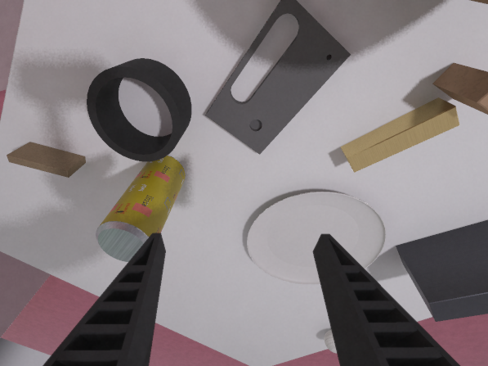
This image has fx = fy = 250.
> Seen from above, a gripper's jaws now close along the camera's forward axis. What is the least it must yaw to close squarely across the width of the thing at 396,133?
Approx. 34 deg
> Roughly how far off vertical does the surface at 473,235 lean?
Approx. 0 deg
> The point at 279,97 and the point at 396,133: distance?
Approx. 12.1 cm
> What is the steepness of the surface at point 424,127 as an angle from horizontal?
Approx. 1 deg
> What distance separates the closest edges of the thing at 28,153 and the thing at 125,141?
Approx. 8.0 cm
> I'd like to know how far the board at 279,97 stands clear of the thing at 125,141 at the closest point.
Approx. 1.7 cm
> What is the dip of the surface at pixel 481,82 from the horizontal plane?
Approx. 90 deg
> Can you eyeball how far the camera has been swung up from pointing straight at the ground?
Approx. 34 deg
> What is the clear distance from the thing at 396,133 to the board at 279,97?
Approx. 6.9 cm
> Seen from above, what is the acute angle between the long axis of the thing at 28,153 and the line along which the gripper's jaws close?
Approx. 13 deg
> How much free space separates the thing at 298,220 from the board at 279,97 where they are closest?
Approx. 7.0 cm
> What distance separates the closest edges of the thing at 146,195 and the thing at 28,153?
Approx. 8.5 cm
